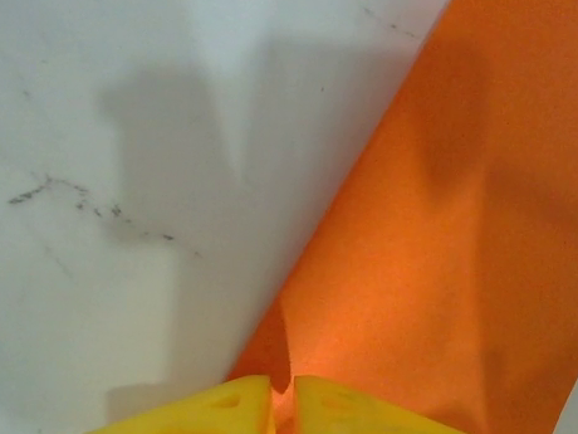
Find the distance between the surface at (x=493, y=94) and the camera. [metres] 0.10 metres
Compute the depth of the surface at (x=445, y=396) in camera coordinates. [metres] 0.11 metres
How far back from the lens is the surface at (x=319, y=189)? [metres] 0.09 metres
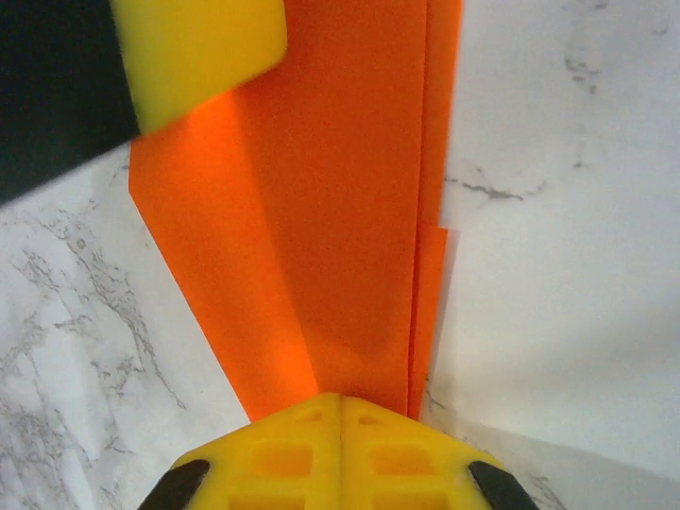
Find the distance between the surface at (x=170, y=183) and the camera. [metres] 0.12 metres
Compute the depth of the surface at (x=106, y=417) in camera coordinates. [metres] 0.15 metres
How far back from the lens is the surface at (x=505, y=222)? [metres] 0.07 metres
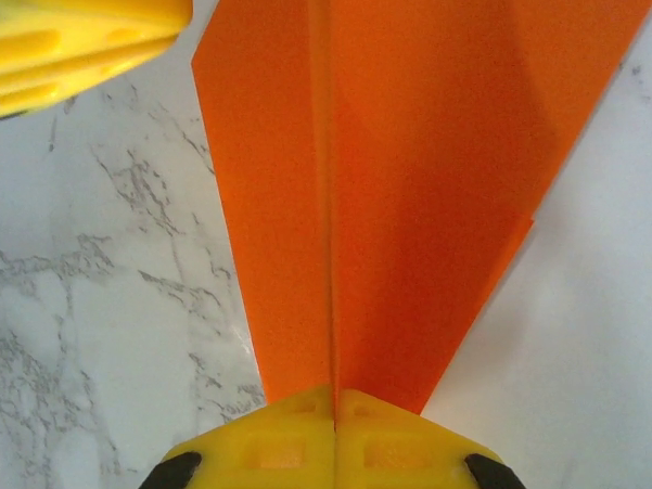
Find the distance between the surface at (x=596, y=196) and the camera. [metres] 0.08 metres
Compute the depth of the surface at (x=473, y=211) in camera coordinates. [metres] 0.09 metres
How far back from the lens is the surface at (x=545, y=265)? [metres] 0.08 metres
